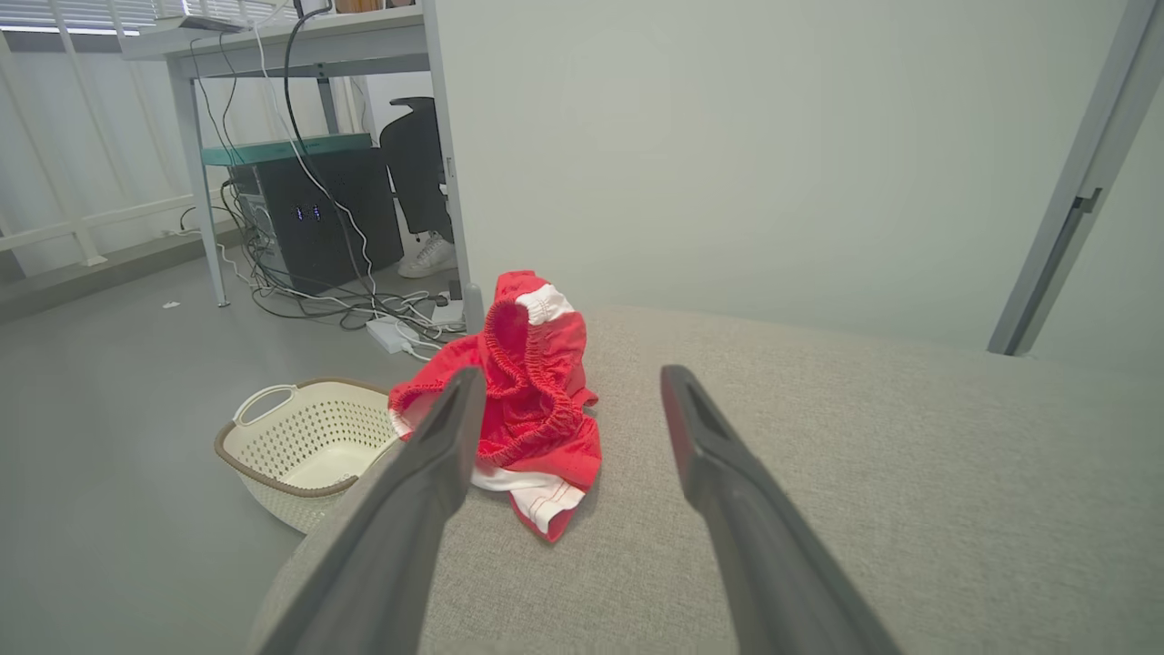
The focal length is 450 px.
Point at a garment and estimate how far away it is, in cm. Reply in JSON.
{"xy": [539, 453], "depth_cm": 28.2}
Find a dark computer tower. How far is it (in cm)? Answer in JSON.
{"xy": [296, 244], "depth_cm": 154.7}
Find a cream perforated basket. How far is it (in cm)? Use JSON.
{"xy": [301, 451], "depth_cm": 83.2}
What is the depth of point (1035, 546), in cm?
23.9
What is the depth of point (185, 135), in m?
1.31
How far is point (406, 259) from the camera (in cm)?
195.9
